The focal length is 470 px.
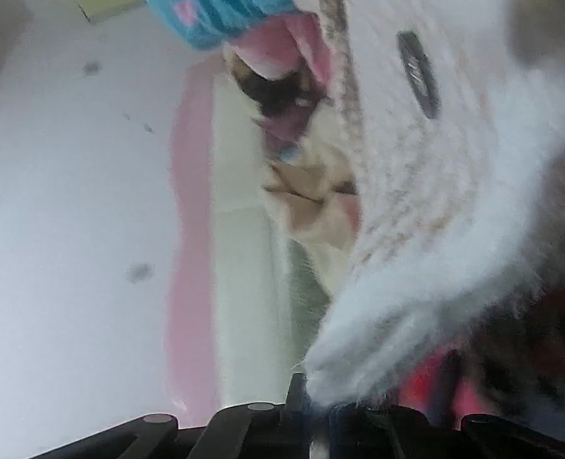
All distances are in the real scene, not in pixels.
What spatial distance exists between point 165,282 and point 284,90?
0.67 meters

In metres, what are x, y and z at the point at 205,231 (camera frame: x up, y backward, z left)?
(-0.004, -1.414, 0.229)

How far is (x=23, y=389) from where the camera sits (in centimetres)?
138.5

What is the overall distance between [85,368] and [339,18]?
1339 millimetres

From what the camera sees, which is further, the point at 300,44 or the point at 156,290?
the point at 156,290

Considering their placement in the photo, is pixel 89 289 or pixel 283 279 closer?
pixel 283 279

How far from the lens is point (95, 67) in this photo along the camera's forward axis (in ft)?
6.52

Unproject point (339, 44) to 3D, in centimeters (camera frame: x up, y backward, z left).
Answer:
(16.0, -38.8, -4.6)

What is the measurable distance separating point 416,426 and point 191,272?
52.12 inches

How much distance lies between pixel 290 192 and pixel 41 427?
125.0 cm

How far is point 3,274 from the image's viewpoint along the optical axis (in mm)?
1602

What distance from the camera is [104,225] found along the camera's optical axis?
158.8 cm

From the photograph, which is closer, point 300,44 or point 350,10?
point 350,10

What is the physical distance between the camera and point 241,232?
1352mm

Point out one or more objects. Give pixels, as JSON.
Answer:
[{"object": "cardigan", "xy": [387, 331]}]

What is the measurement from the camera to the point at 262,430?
0.09 m

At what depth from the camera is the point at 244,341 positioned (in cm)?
121.9

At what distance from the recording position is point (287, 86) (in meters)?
1.21
